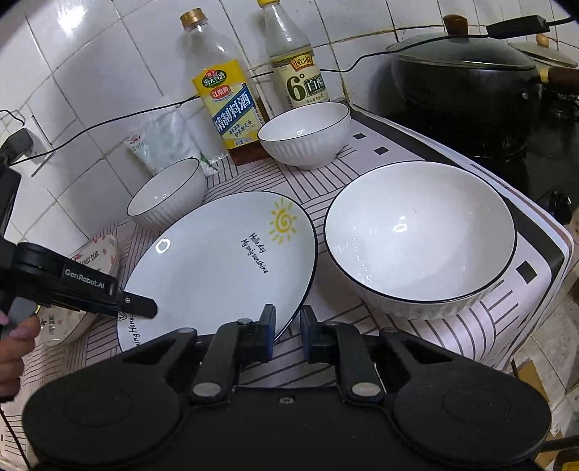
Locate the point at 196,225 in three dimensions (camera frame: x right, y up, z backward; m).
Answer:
(-0.101, 0.028, -0.287)

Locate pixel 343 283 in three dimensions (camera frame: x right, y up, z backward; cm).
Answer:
(4.3, -2.5, -20.5)

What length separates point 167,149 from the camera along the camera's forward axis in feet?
1.230

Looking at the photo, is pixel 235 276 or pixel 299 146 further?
pixel 299 146

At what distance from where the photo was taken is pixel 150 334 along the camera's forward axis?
0.212 meters

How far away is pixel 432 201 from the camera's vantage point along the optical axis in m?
0.174

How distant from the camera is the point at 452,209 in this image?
0.532ft

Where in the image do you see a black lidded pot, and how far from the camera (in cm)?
(467, 87), 23.5 cm

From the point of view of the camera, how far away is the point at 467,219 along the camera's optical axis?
15.1cm

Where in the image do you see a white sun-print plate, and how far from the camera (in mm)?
[221,265], 255 mm

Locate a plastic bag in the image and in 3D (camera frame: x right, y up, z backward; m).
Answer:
(159, 141), at (-0.202, 0.173, -0.369)

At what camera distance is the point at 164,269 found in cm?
26.7

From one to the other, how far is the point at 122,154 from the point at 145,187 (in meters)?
0.120

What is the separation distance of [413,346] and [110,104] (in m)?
0.513

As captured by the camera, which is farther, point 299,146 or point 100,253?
point 100,253

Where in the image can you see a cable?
[109,121]

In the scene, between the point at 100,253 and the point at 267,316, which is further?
the point at 100,253

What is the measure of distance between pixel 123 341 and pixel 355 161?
319mm

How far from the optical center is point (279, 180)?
13.45 inches

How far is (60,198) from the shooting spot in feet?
1.293

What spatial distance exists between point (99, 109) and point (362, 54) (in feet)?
1.607
